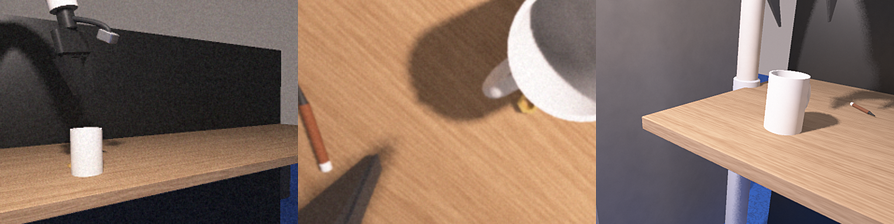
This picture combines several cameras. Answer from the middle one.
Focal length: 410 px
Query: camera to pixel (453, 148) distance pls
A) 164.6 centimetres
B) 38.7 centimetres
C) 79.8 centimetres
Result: B
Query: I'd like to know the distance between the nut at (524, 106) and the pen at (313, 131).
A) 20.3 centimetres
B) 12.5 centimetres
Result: A
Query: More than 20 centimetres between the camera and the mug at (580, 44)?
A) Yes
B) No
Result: A
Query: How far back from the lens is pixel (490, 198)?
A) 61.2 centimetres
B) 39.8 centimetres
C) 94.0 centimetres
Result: B
